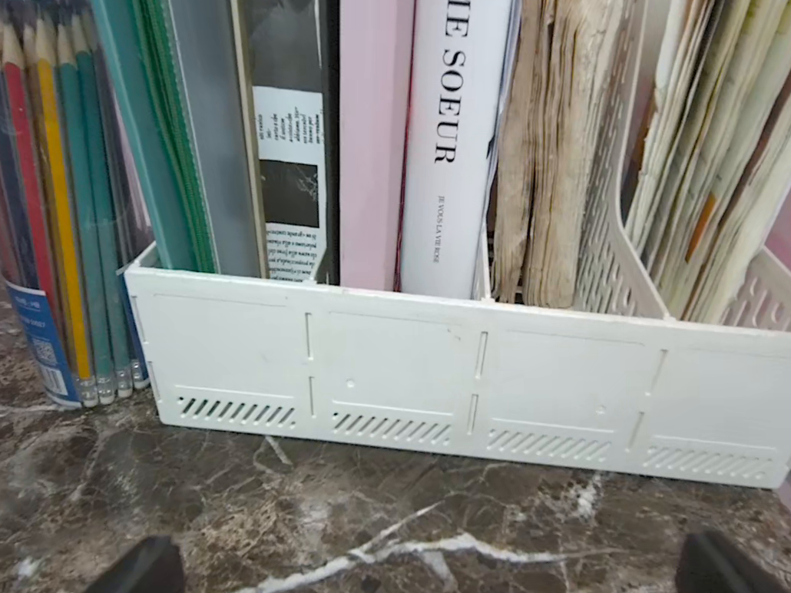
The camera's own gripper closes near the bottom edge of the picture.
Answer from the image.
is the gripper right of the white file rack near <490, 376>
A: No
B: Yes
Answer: A: No
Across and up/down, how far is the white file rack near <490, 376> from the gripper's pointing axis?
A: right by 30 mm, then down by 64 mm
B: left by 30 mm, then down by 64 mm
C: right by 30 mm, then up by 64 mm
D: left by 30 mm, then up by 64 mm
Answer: A: right by 30 mm, then down by 64 mm
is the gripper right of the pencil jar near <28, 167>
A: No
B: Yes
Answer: B: Yes
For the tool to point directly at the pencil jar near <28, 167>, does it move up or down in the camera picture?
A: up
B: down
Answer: A: up
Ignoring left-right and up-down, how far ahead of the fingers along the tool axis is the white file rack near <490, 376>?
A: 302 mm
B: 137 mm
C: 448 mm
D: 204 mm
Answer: B: 137 mm
